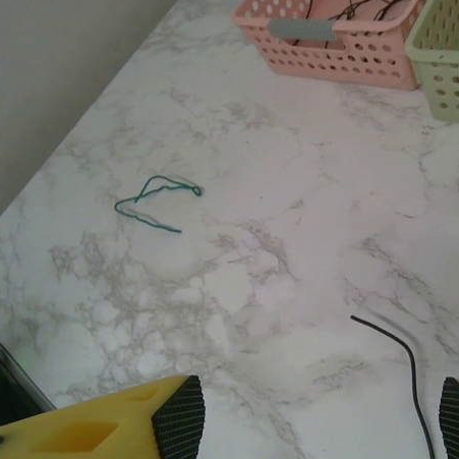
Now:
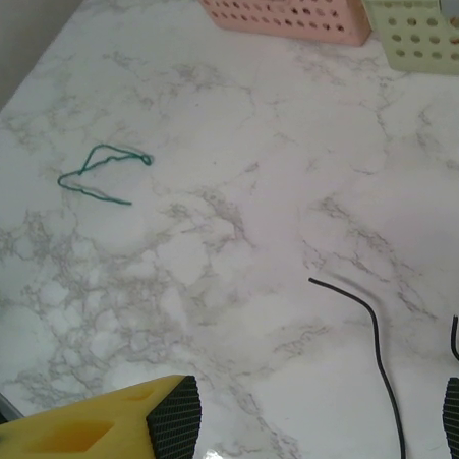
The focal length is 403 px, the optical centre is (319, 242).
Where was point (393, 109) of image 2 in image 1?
[434, 156]
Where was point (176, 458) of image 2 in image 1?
on the gripper
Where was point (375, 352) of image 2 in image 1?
[411, 391]
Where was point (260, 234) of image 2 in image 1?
[302, 269]
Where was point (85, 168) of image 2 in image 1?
[141, 196]
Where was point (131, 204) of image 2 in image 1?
[181, 232]
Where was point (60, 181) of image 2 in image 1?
[116, 207]
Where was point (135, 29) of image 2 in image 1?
[191, 68]
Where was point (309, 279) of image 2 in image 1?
[350, 316]
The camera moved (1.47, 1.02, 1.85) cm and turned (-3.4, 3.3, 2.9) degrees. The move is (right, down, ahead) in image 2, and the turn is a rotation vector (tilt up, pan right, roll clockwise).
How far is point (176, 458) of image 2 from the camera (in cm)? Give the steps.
Match in image 1: it moves with the camera, so can't triangulate
Estimated depth ≈ 8.4 cm
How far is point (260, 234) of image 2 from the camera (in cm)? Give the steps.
Match in image 1: (302, 269)
Lens distortion: small
Without the rotation = (302, 269) rotated by (3.4, -3.3, -2.9) degrees = (280, 247)
Disparity in x = 280 - 260 = 20 px
Pixels from centre = 280 - 319 = -39 px
Depth = (focal length * move right - pixels from centre * move ahead) / disparity = (403 * 1.47 - (-39) * 1.85) / 20 = (592.41 - (-72.15)) / 20 = 664.56 / 20 = 33.2 cm
